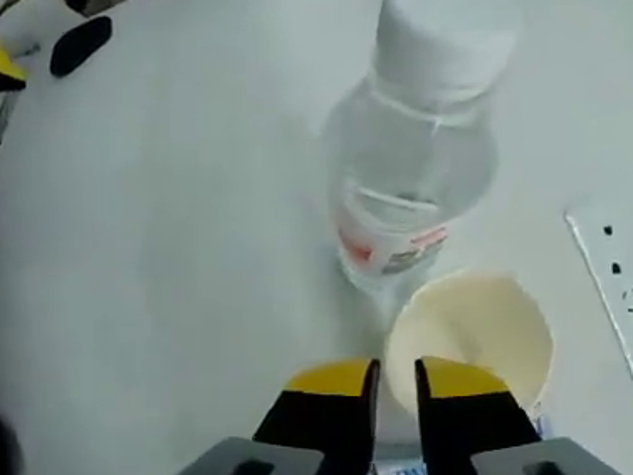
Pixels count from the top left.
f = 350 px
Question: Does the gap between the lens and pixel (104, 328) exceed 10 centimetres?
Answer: yes

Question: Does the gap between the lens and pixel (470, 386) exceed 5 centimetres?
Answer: yes

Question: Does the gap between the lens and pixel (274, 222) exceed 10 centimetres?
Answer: yes

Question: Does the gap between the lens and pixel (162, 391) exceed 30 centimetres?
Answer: no

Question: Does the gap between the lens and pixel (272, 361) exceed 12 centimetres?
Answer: yes

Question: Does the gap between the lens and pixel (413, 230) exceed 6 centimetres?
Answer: yes

